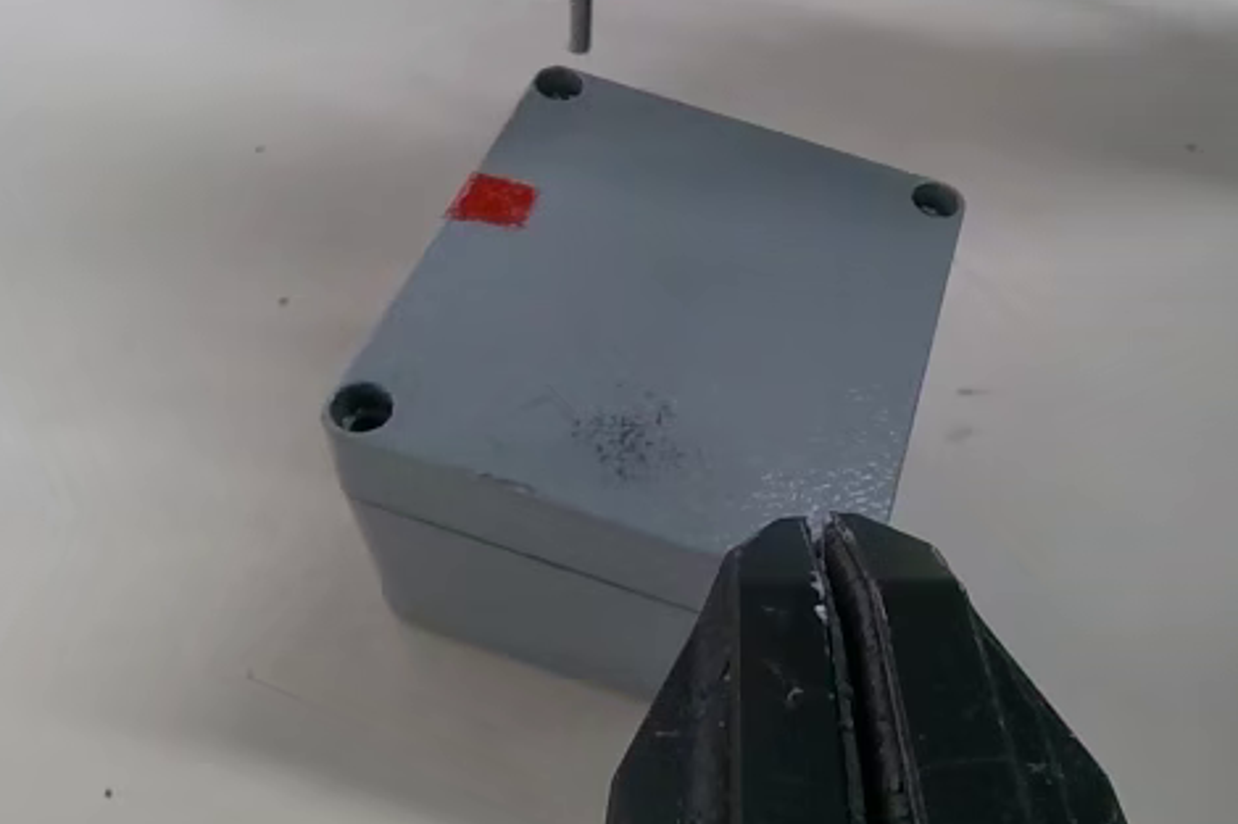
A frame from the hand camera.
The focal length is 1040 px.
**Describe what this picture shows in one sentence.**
A black gripper is positioned in front of a closed gray box with a red mark near one edge of its top, resting on a pale surface.

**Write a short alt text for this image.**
A dark gripper near a gray box on a light surface.

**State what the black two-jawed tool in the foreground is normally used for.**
Grasping and holding objects

**Check whether the lid at pixel (641, 338) measures more than 0.03m from side to side.**
yes

